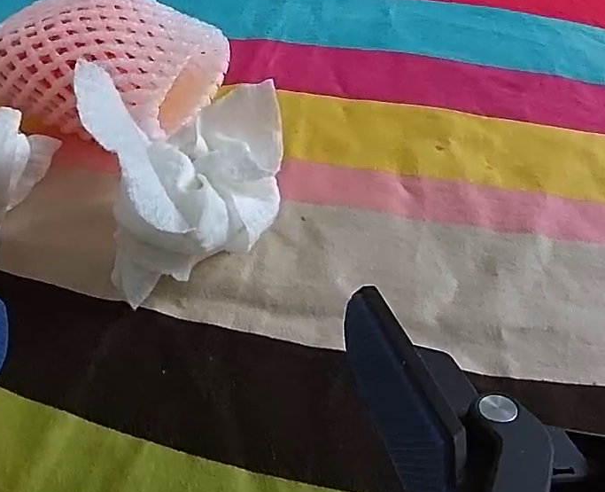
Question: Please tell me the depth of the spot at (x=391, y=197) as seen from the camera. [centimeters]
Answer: About 22.1 centimeters.

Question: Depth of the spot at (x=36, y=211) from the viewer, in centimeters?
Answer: That's 21.5 centimeters.

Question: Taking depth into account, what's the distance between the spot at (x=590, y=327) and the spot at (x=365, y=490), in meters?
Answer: 0.100 meters

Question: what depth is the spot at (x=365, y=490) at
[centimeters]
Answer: It's roughly 15.4 centimeters from the lens.

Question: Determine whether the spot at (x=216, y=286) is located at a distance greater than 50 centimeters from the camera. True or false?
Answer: False

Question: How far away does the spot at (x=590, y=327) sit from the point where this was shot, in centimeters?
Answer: It's about 18.3 centimeters away.

